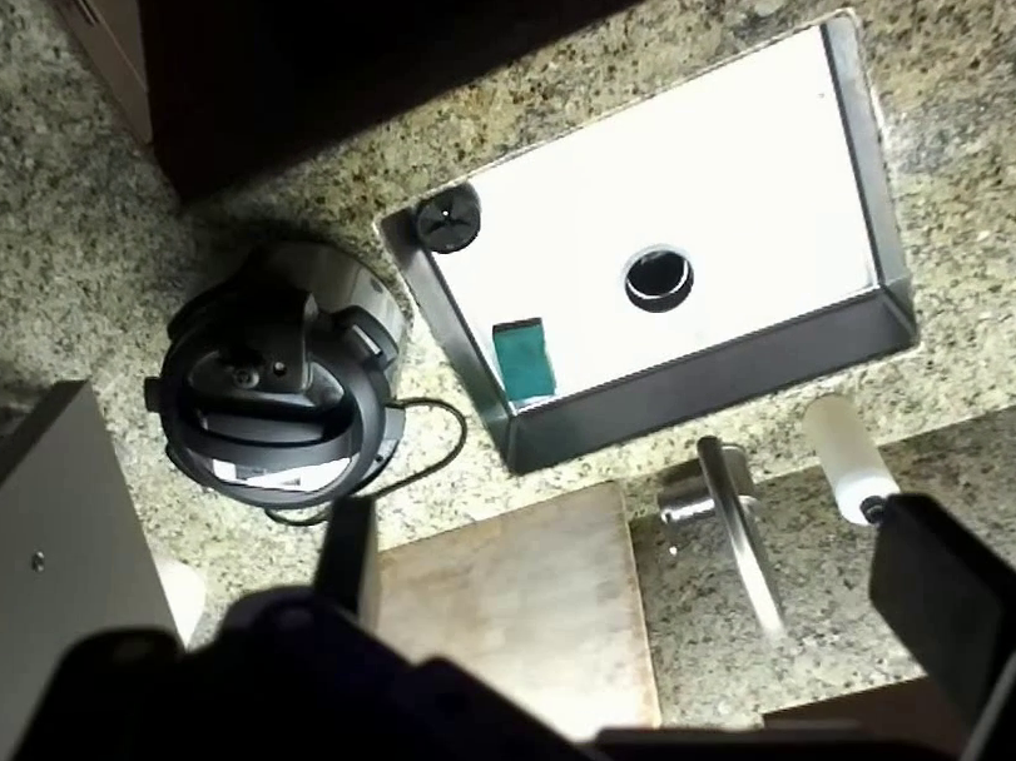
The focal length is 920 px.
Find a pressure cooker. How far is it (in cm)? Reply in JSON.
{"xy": [266, 393], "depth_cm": 86.0}
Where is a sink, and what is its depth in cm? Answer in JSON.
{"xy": [718, 386], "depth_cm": 119.2}
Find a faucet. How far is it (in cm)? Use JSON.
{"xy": [737, 530], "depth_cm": 83.4}
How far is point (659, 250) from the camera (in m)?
1.211
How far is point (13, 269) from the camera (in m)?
1.090
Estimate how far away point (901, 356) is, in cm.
108.6
